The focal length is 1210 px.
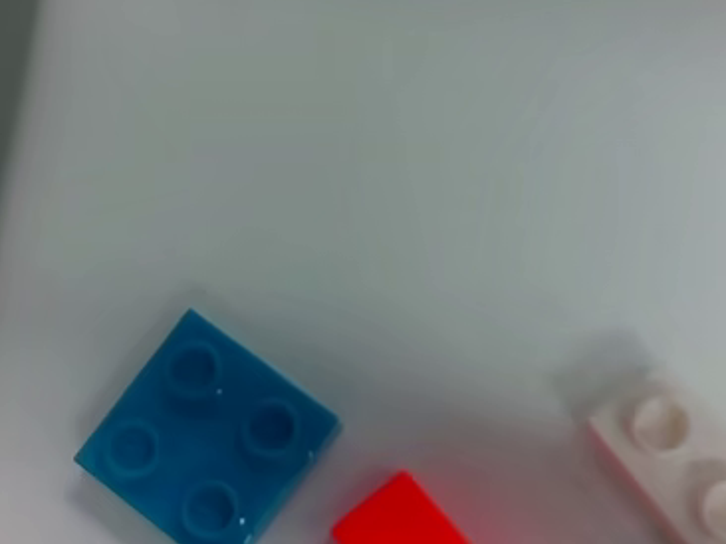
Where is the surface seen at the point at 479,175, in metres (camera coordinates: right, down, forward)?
(0.020, -0.017, 0.208)

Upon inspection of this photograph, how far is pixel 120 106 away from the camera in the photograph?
21.3 centimetres

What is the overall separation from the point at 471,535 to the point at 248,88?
0.085m

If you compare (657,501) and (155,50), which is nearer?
(657,501)

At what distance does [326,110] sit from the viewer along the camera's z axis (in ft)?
0.694

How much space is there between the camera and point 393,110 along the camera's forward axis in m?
0.211

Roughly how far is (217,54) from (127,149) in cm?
2.3

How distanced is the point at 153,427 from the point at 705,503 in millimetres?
86

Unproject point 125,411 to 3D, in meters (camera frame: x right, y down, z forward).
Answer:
(-0.038, 0.023, 0.193)

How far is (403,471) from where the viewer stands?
19.0 centimetres

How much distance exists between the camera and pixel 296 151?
21.0 centimetres

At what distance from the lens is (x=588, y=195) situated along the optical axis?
0.679 ft

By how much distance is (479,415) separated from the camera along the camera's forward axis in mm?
200

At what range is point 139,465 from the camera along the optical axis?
0.626ft

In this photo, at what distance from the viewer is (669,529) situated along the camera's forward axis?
0.625 ft

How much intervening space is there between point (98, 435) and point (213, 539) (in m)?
0.025

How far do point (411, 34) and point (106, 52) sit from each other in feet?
0.179

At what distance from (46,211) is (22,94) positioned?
0.068 feet

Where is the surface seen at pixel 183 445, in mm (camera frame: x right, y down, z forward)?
(-29, 28, 192)
